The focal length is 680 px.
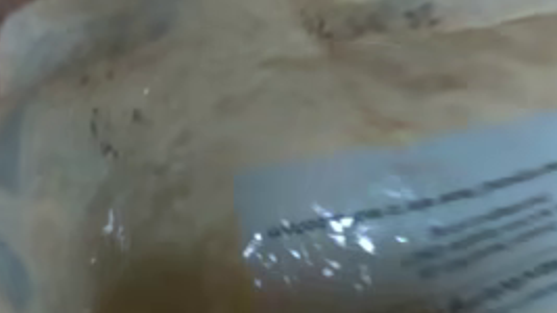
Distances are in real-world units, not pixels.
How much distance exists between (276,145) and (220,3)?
2.6cm

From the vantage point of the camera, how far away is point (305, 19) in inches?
4.89

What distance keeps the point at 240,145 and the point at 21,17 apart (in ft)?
0.14

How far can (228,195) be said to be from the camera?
0.12 m

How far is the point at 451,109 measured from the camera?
0.13 m

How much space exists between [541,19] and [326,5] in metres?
0.04

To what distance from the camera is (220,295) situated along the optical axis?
5.00 inches

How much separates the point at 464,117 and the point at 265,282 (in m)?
0.05

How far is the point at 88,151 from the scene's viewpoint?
0.391ft

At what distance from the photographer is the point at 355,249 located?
130 millimetres

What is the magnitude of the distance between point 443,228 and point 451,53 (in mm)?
34

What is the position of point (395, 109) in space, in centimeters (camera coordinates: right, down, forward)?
(2.2, -0.9, 12.8)

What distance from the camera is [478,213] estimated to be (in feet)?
0.44

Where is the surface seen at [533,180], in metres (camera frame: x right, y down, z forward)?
(0.052, 0.005, 0.135)

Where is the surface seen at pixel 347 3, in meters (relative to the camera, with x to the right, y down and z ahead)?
(0.013, -0.028, 0.126)

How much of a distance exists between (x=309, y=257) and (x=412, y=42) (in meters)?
0.04

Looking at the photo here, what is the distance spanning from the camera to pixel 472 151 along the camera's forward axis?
13.2 centimetres

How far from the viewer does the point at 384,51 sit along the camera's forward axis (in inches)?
5.01
